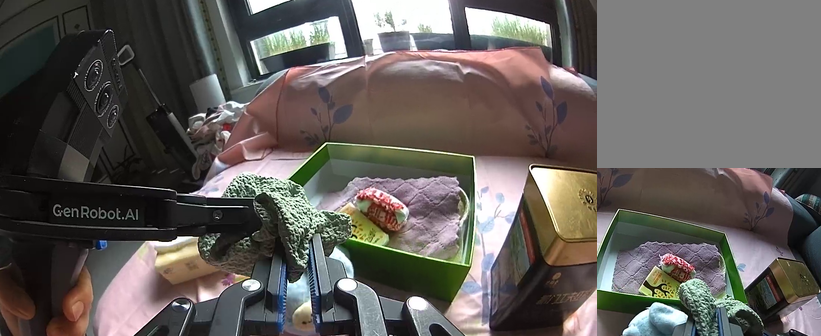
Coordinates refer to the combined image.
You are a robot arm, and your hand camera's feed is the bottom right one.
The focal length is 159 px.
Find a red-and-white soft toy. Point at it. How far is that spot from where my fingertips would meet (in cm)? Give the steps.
Where the fingertips would meet: pixel (710, 313), depth ≈ 13.1 cm
Red-and-white soft toy: pixel (678, 265), depth ≈ 27.5 cm
Forward = object depth - fingertip depth = 27.5 - 13.1 = 14.4 cm
Right of the fingertips ≈ -5.7 cm
Down from the fingertips ≈ -4.6 cm
Total distance = √(forward² + right² + down²) = √(14.4² + (-5.7)² + (-4.6)²) = 16.2 cm
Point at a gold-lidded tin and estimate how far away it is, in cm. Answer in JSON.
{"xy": [785, 284], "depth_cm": 27.1}
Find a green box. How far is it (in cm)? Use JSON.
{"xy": [606, 247], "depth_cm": 25.6}
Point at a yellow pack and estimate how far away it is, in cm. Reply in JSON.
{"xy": [658, 286], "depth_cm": 26.3}
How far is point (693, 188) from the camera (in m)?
0.478
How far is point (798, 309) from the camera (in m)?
0.474
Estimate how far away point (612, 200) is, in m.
0.396
